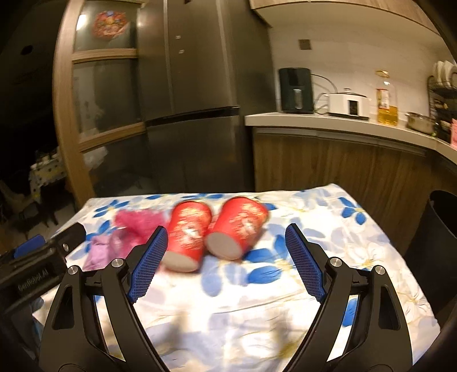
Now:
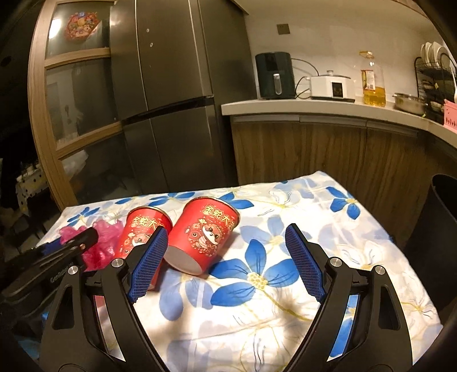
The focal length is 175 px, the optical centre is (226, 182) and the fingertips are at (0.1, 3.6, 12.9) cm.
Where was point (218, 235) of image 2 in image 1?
[256, 226]
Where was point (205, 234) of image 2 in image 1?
[246, 225]
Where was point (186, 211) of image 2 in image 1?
[227, 207]
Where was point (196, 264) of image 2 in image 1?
[237, 249]
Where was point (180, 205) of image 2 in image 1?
[214, 203]
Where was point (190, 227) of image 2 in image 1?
[233, 218]
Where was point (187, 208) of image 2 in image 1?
[227, 204]
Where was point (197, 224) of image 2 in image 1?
[238, 217]
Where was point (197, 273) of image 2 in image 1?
[234, 258]
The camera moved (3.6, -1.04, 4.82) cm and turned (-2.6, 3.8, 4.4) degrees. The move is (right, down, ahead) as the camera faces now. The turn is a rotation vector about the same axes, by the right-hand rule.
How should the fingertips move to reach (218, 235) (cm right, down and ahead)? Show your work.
In image 1: (256, 226)
Lens distortion: too large to triangulate
Estimated depth ≈ 18.2 cm
Right of the camera ≈ -0.9 cm
Down from the camera ≈ 5.7 cm
Offset = (right, down, depth) − fingertips = (-0.9, 5.7, 18.2) − (0.1, 3.6, 12.9) = (-1.0, 2.1, 5.3) cm
If I closed now, would that point be between the fingertips? no
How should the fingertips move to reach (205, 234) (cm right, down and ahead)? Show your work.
In image 1: (246, 225)
Lens distortion: small
Corrected for the turn = (246, 225) rotated by (2.6, -3.8, -4.4) degrees = (237, 215)
Parallax in x = 237 − 205 = 32 px
Pixels from centre = 237 − 226 = 11 px
Depth = (focal length × move right − pixels from centre × move ahead) ÷ parallax = (175 × 3.6 − 11 × 4.82) ÷ 32 = (630 − 53.02) ÷ 32 = 576.98 ÷ 32 = 18.0 cm
Right of the camera ≈ -2.2 cm
Down from the camera ≈ 5.6 cm
Offset = (right, down, depth) − fingertips = (-2.2, 5.6, 18.0) − (0.1, 3.6, 12.9) = (-2.3, 2.0, 5.1) cm
If I closed now, would that point be between the fingertips? no
